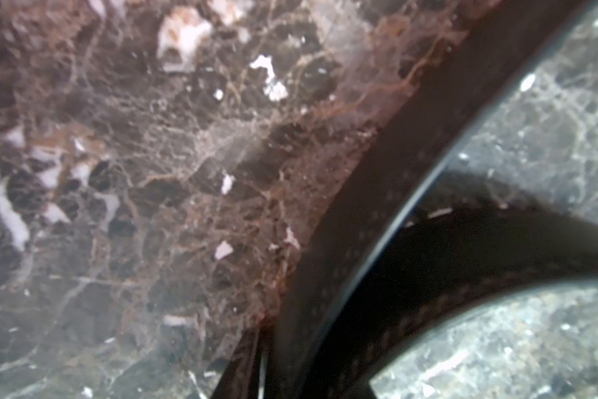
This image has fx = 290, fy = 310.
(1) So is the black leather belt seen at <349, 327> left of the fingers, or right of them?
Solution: Right
